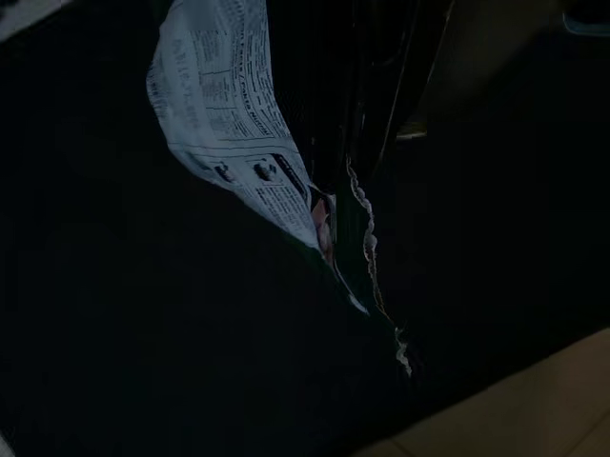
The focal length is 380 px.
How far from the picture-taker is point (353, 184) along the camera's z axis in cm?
8.5

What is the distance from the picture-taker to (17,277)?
2.282 ft

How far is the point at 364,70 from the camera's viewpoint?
0.067 m

